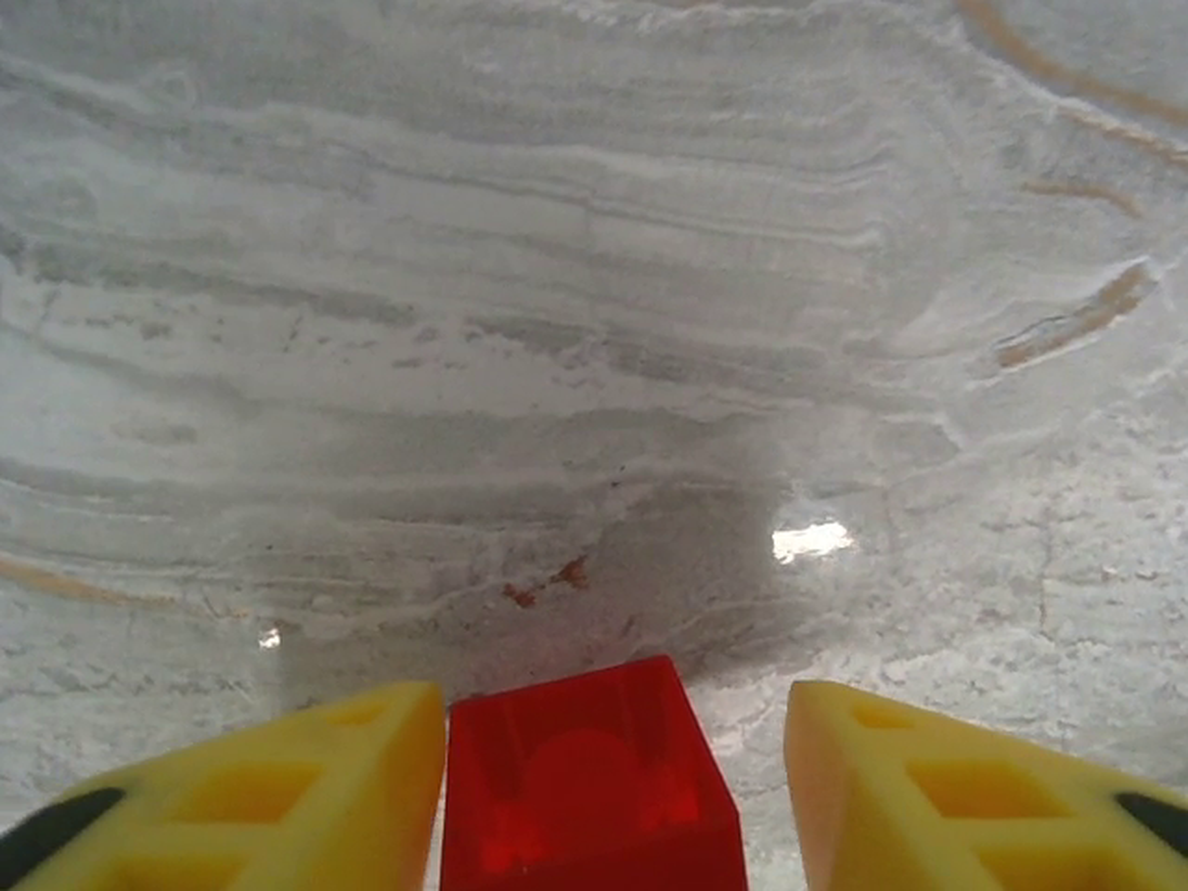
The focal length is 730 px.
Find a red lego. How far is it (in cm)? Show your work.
Pixel: (591, 800)
Edge pixels: (448, 774), (719, 774)
Apparent size = 719 − 448 = 271 px
True size ≈ 3.3 cm
Distance from the camera = focal length × true size / apparent size = 730 × 3.3 / 271 = 8.9 cm
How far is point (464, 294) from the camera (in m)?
0.09
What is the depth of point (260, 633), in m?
0.09
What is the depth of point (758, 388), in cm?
9.5
